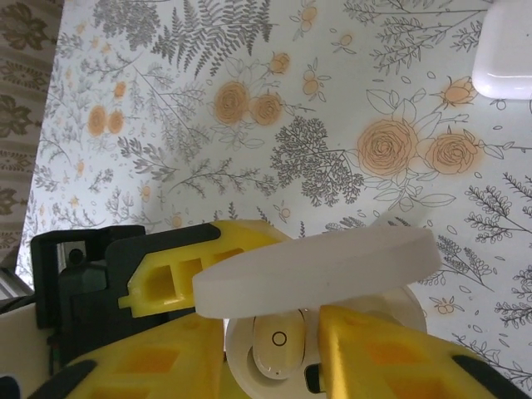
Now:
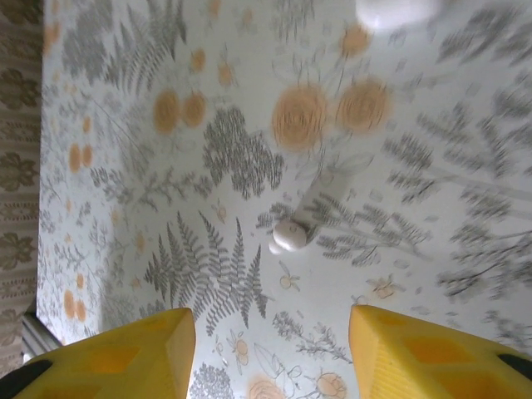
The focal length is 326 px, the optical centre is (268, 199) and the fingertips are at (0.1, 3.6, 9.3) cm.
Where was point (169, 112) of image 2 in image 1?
[235, 104]
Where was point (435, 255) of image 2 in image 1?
[497, 287]
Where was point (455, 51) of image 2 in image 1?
out of view
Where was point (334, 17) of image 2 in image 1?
[441, 67]
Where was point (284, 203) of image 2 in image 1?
[357, 218]
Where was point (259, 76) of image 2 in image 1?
[351, 97]
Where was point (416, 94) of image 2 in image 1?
[506, 155]
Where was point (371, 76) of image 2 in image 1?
[467, 128]
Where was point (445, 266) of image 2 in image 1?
[505, 297]
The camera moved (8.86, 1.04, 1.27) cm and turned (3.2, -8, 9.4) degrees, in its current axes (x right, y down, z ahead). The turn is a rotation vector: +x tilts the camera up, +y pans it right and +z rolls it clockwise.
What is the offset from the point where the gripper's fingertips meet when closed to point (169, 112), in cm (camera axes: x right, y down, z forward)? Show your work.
Match in image 1: (235, 104)
Lens distortion: small
Corrected for the turn = (235, 104) rotated by (-3.2, 8, -9.4) degrees = (267, 127)
Parallax in x = 267 - 169 = 98 px
Pixels from centre = 267 - 268 = -1 px
Depth = (focal length × move right - pixels from centre × move ahead) / parallax = (326 × 8.86 - (-1) × 1.27) / 98 = (2888.36 - (-1.27)) / 98 = 2889.63 / 98 = 29.5 cm
Right of the camera = (x - centre x) × depth / focal length = (169 - 268) × 29.5 / 326 = -9.0 cm
Down from the camera = (y - centre y) × depth / focal length = (112 - 199) × 29.5 / 326 = -7.9 cm
Offset = (right, down, depth) - fingertips = (-9.0, -7.9, 29.5) - (0.1, 3.6, 9.3) = (-9.1, -11.5, 20.2) cm
Between the fingers? no
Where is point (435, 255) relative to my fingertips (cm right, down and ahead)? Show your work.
Match in image 1: (497, 287)
Lens distortion: small
Corrected for the turn = (497, 287) rotated by (-3.2, 8, -9.4) degrees = (592, 271)
Parallax in x = 592 - 435 = 157 px
Pixels from centre = 592 - 268 = 324 px
Depth = (focal length × move right - pixels from centre × move ahead) / parallax = (326 × 8.86 - 324 × 1.27) / 157 = (2888.36 - 411.48) / 157 = 2476.88 / 157 = 15.8 cm
Right of the camera = (x - centre x) × depth / focal length = (435 - 268) × 15.8 / 326 = 8.1 cm
Down from the camera = (y - centre y) × depth / focal length = (255 - 199) × 15.8 / 326 = 2.7 cm
Offset = (right, down, depth) - fingertips = (8.1, 2.7, 15.8) - (0.1, 3.6, 9.3) = (8.0, -0.9, 6.5) cm
Between the fingers? no
